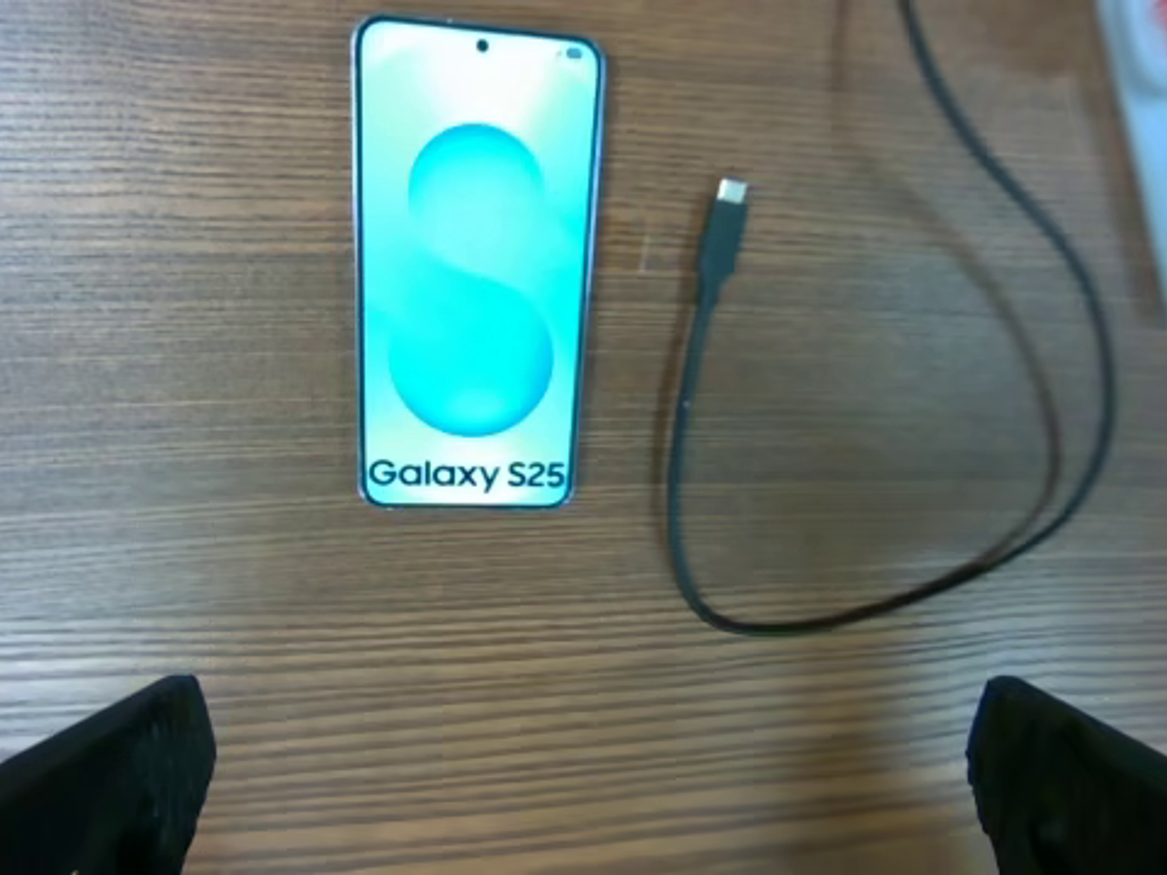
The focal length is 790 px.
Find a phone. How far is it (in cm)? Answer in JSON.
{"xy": [477, 96], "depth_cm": 22.3}
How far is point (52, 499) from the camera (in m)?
0.245
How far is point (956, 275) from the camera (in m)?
0.279
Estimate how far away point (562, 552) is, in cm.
28.5
